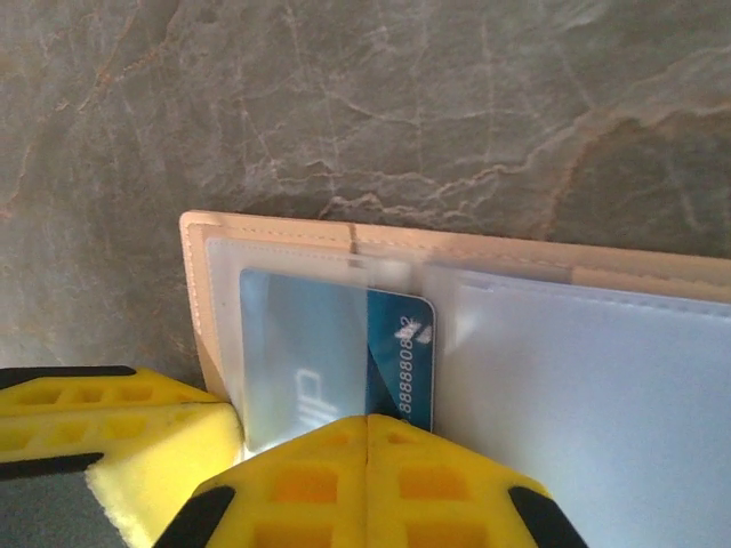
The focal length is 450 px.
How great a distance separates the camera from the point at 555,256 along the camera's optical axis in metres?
0.072

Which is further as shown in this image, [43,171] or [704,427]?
[43,171]

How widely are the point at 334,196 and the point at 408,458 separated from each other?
57 millimetres

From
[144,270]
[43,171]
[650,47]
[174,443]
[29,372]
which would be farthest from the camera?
[43,171]

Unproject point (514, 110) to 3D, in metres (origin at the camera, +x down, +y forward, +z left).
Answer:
(-0.027, 0.074, -0.024)

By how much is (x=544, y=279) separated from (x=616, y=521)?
4.0 cm

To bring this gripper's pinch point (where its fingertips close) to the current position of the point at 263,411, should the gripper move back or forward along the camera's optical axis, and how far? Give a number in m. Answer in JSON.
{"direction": "forward", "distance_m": 0.027}

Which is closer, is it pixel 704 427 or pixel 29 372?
pixel 704 427

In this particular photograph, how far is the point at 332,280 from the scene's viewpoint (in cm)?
9.8

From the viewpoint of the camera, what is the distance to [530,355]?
75mm

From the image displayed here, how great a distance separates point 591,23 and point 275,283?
82mm

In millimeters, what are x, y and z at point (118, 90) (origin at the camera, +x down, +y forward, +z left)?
(-63, 156, 89)

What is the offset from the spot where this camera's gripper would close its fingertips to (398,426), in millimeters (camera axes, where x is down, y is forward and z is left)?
(-6, -9, -5)

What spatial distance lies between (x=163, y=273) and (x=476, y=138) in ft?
0.392

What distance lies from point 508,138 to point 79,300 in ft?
0.687

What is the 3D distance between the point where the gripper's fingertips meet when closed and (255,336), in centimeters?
4.3

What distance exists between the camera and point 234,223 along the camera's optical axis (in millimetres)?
117

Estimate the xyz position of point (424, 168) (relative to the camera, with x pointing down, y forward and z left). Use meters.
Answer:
(-0.020, 0.086, -0.010)

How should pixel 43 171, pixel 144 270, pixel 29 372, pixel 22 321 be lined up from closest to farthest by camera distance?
pixel 29 372
pixel 144 270
pixel 43 171
pixel 22 321

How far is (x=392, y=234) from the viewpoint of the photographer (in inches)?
3.50

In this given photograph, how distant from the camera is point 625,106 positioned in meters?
0.064

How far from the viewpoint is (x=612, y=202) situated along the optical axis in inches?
2.63

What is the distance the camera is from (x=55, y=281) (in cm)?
22.3

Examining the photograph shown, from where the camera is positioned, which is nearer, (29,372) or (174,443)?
(174,443)

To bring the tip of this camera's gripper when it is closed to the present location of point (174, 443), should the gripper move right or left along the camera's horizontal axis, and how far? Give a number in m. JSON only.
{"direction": "left", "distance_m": 0.048}

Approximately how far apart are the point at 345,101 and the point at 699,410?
0.083 metres

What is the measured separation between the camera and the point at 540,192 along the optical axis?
7.3cm
